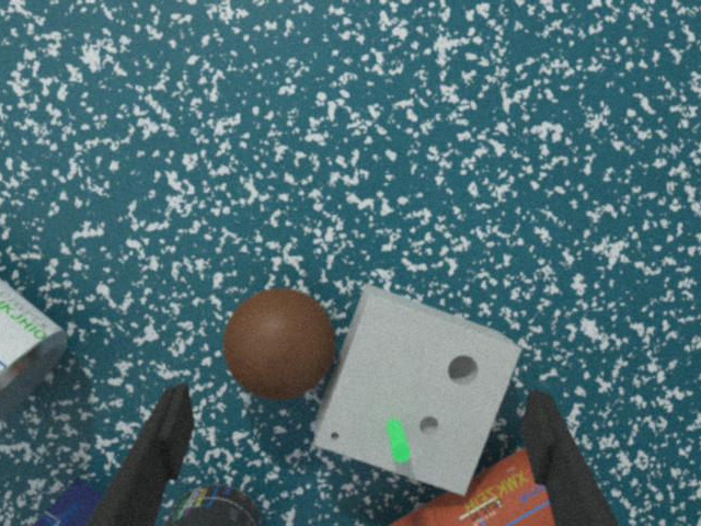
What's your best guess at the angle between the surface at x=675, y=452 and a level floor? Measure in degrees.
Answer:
0°
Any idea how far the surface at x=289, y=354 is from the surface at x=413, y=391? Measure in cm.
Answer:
6 cm
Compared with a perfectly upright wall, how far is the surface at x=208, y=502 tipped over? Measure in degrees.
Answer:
0°
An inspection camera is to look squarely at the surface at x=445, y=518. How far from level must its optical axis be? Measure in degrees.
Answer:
26°
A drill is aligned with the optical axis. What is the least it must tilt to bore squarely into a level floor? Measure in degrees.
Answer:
5°
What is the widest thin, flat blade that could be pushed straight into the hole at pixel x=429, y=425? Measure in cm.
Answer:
1 cm
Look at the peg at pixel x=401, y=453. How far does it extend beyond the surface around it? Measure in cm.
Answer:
3 cm
